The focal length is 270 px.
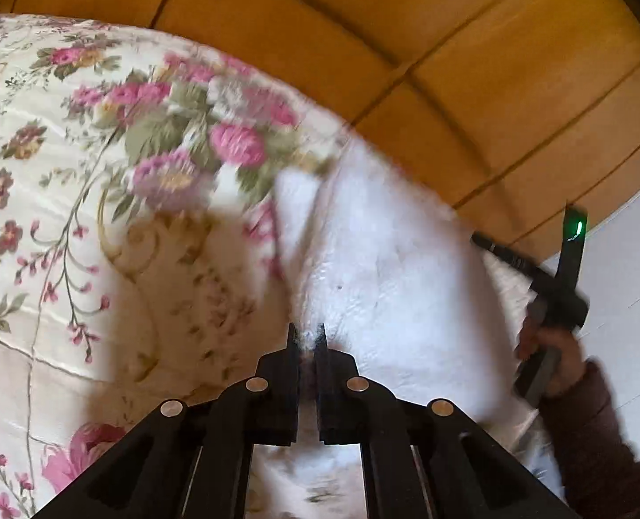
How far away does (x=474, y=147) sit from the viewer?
0.493 m

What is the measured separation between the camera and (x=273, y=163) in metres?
0.221

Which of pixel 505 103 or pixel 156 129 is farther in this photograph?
pixel 505 103

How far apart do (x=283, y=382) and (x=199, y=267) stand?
8.7 cm

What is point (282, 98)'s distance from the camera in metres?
0.303

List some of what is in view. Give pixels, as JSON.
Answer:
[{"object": "floral bedspread", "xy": [63, 190]}, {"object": "pale wall", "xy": [634, 257]}]

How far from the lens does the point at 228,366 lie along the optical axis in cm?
11.9

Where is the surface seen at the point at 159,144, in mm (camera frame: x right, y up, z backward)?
(-111, 81, -155)

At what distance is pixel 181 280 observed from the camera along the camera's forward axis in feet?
0.415

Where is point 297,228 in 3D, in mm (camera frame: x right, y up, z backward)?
(-15, 21, -181)

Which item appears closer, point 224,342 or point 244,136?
point 224,342

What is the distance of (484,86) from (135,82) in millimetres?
539

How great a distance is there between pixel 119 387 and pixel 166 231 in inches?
3.46

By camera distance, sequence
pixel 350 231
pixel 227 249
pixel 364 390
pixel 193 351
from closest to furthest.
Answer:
pixel 364 390 → pixel 193 351 → pixel 227 249 → pixel 350 231

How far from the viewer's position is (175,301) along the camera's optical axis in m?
0.119

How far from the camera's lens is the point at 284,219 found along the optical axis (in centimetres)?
18.5

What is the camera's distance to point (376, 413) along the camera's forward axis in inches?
2.50
